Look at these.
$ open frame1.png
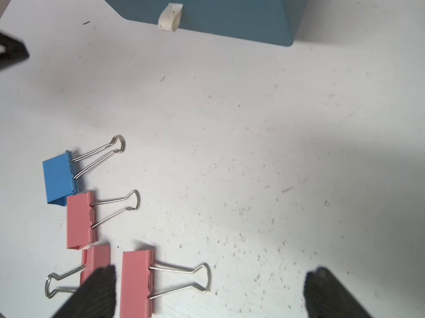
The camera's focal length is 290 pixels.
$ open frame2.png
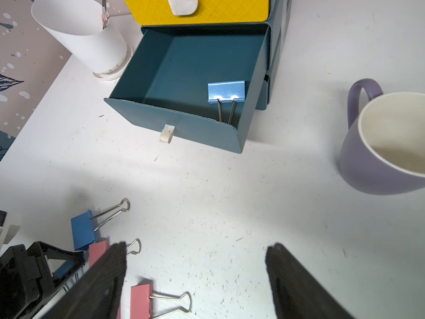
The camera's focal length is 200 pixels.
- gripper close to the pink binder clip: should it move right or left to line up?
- left
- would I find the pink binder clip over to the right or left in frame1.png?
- left
